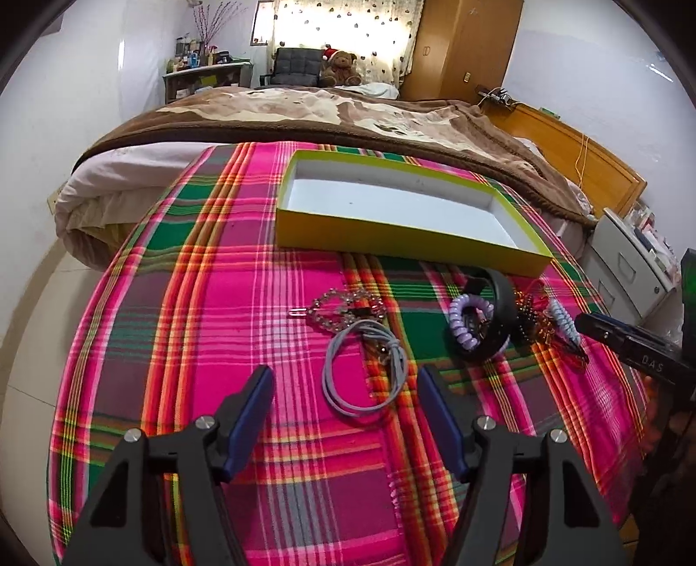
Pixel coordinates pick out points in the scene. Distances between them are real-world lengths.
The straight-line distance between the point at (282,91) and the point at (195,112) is 36in.
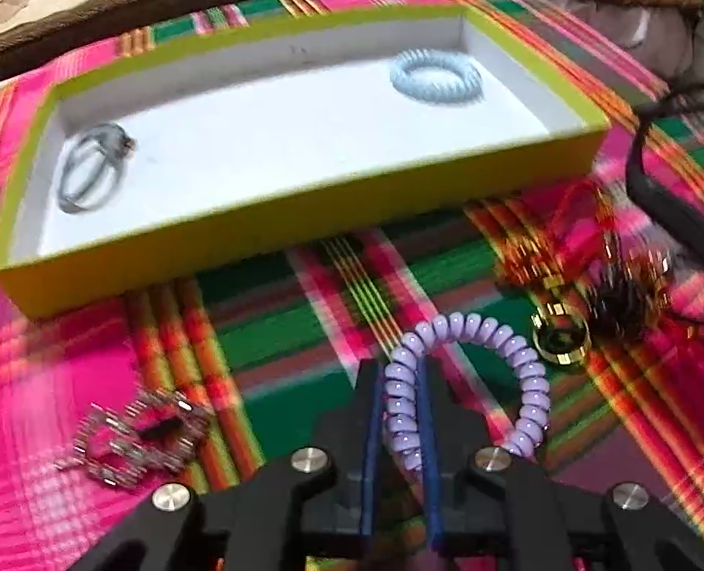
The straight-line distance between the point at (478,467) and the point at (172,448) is 4in.
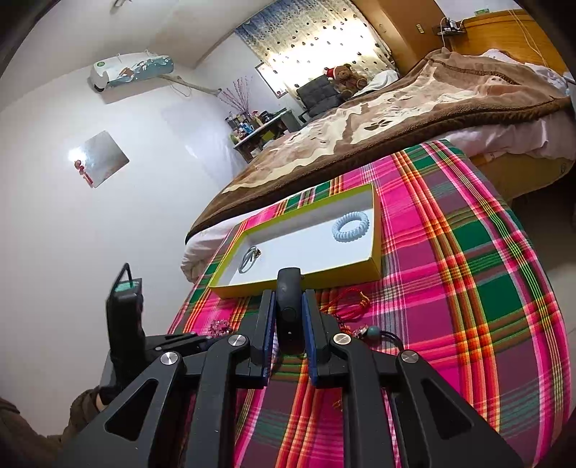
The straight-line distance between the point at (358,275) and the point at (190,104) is 106in.
